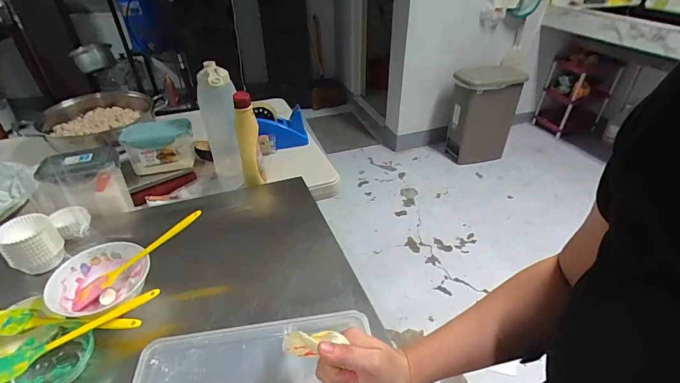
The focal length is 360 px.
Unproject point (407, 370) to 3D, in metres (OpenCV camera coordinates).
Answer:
(0.066, 0.176, 0.356)

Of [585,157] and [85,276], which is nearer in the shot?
[85,276]

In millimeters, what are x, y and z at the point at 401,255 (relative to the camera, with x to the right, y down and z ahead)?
(285, 294, 1672)

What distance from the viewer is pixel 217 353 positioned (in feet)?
1.531

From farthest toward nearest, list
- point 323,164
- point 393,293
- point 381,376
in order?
point 393,293 → point 323,164 → point 381,376

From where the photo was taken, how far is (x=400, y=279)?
154.6cm

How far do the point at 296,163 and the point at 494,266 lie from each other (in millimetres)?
1071

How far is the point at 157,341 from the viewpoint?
481mm

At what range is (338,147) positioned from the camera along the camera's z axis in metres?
2.423

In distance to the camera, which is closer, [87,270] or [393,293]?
[87,270]

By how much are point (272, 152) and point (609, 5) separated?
7.164 ft

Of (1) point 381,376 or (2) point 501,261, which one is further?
(2) point 501,261

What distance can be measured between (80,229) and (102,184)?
0.101 m

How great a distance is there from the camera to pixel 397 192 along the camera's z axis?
2063mm

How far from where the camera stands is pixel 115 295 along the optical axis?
1.743 ft

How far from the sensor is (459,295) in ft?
4.843

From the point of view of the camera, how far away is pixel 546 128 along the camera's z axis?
2484 millimetres

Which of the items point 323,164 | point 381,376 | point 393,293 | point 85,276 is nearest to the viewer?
point 381,376

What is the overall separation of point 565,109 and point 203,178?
7.671ft

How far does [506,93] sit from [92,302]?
2059mm

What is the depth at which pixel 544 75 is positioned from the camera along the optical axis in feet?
7.469

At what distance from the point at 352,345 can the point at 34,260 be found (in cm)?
52.9

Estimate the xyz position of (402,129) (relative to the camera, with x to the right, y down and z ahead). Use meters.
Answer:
(0.392, -0.384, 2.250)
